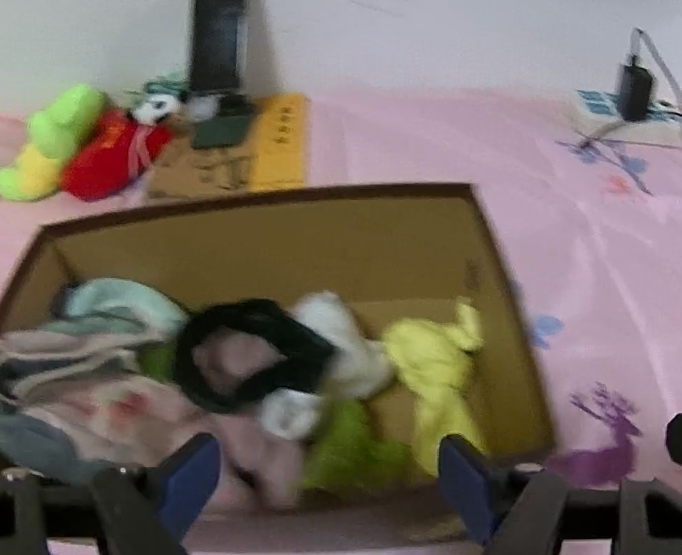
If I drew a straight line from the spot at (61, 240) to the spot at (548, 149), how long would it be in cm?
approx. 50.7 centimetres

In this image, is the spot at (51, 362) over 54 centimetres away from the camera?
nope

Tell me which of the spot at (548, 149) and the spot at (140, 335) sits nearer to the lens.
the spot at (140, 335)

Distance of the spot at (302, 57) from the lens in cm?
approx. 63.2 centimetres

Please report the distance between the lens and the spot at (61, 240). I need it in cm.
approx. 34.0 centimetres

Is the spot at (591, 107) at less than 40 centimetres from the camera?
nope

What's the distance to the spot at (361, 227) from the camera position in cm?
approx. 35.2 centimetres

Say how far the spot at (591, 107) is from the spot at (302, 57). I need it in cm.
approx. 37.7 centimetres

